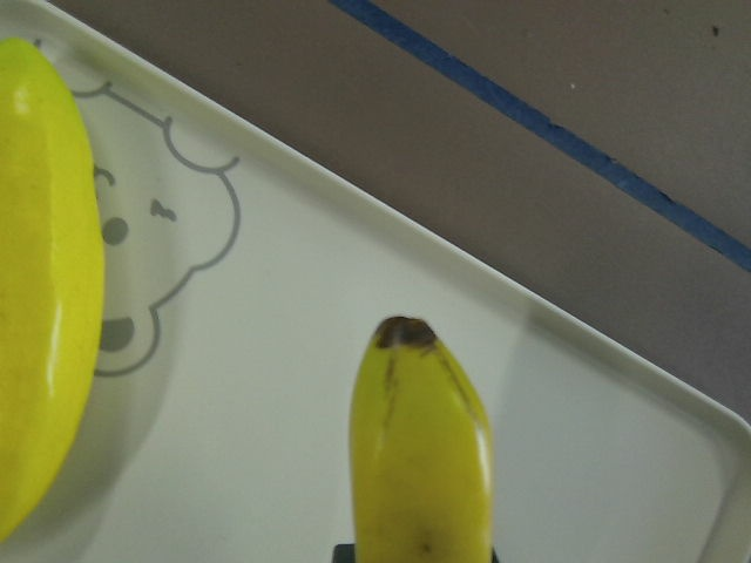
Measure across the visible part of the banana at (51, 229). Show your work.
Actual size: about 14.1 cm
Endpoints: (51, 65), (51, 483)
Apparent size = 483 - 65 = 418 px
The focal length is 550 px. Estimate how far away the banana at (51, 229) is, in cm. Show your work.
Distance = focal length * actual size / apparent size = 550 * 14.1 / 418 = 18.6 cm
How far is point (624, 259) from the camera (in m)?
0.243
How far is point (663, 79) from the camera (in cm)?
25.0
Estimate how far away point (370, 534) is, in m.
0.113
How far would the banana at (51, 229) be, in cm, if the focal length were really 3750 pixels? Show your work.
Distance = focal length * actual size / apparent size = 3750 * 14.1 / 418 = 126.5 cm
